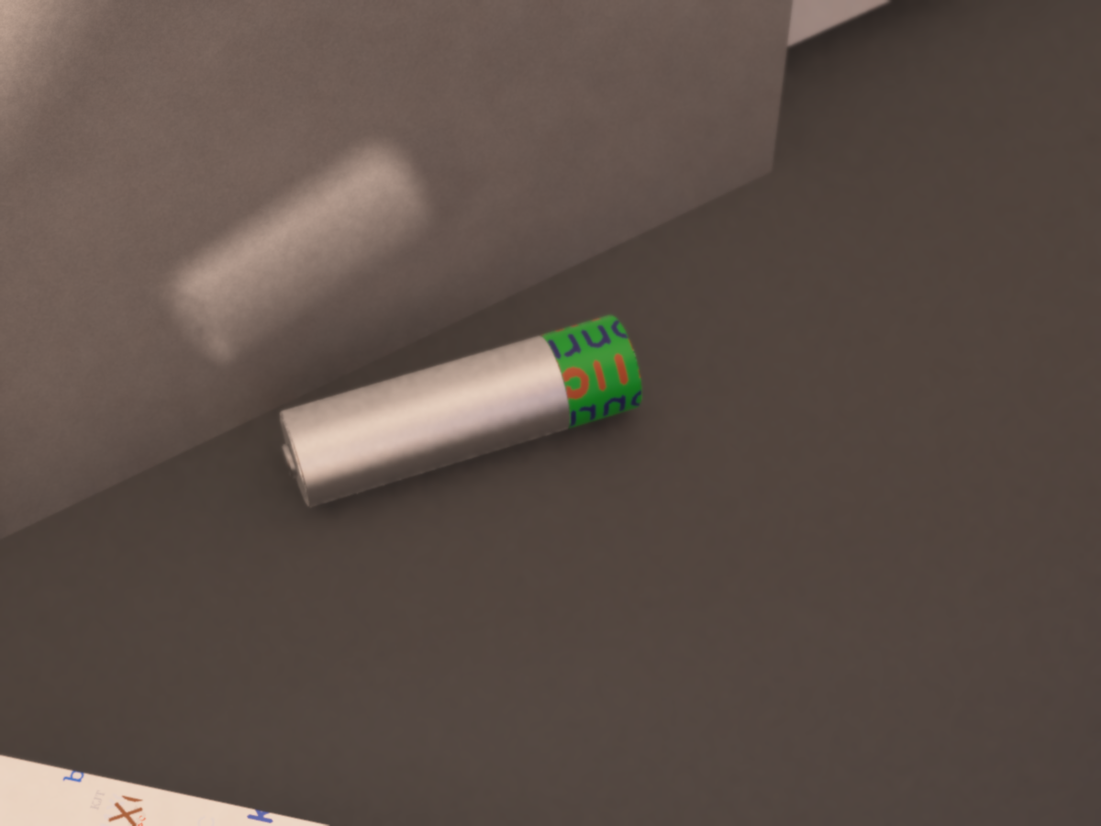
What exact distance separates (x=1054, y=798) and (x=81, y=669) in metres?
0.166

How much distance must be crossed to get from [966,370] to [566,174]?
8.7 centimetres

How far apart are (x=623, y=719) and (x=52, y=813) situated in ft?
0.307

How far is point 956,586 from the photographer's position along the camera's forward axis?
0.315 meters

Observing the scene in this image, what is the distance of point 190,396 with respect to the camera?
32.4 centimetres

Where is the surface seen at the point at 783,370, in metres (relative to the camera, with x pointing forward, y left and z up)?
(0.345, -0.045, 0.008)

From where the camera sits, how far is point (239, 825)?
27.1 centimetres

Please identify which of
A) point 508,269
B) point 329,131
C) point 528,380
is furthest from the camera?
point 508,269

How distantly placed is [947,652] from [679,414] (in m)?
0.069

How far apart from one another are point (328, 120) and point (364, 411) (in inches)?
2.09

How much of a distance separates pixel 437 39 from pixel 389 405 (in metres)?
0.065

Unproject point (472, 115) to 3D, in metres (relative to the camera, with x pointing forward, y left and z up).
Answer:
(0.314, 0.014, 0.053)

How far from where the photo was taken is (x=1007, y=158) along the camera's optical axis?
1.248ft

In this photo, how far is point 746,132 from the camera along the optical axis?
1.193 feet

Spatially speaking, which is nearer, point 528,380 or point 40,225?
point 40,225

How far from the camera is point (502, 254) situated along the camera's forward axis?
347 millimetres

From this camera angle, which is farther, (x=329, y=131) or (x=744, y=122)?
(x=744, y=122)

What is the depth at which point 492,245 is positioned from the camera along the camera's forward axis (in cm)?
34.3

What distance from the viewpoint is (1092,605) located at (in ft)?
1.023

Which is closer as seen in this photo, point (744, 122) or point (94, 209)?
point (94, 209)

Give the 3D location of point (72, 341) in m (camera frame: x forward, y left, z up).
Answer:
(0.298, 0.080, 0.012)

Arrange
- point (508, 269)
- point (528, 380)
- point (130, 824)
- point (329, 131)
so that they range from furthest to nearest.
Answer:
point (508, 269) → point (528, 380) → point (329, 131) → point (130, 824)

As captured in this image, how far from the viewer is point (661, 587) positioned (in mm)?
315
